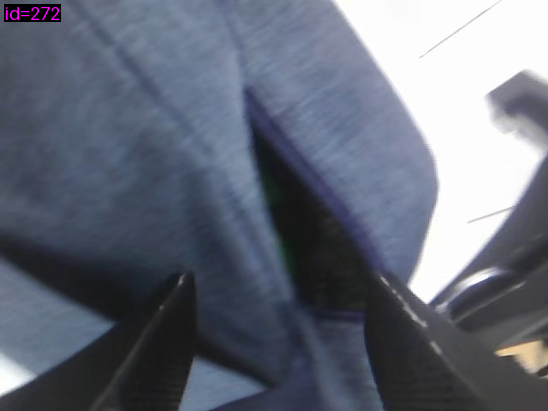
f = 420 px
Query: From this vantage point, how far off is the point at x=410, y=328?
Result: Approx. 8.2 cm.
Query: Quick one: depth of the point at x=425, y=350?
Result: Approx. 7.5 cm.
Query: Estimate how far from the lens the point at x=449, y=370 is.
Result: Approx. 7.0 cm.
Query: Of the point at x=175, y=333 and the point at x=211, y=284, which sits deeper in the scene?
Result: The point at x=211, y=284.
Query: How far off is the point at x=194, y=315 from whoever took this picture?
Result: Approx. 9.0 cm.
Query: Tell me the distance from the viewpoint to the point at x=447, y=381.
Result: Approx. 6.8 cm.
